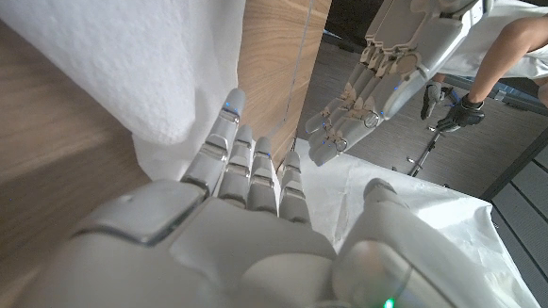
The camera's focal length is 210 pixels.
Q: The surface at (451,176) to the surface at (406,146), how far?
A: The real-world distance between the surface at (451,176) and the surface at (406,146) is approximately 0.46 m.
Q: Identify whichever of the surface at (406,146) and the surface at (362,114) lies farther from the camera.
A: From the camera's viewpoint, the farther of the surface at (406,146) and the surface at (362,114) is the surface at (406,146).
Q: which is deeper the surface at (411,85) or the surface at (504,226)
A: Measured from the camera, the farther of the surface at (411,85) and the surface at (504,226) is the surface at (504,226).
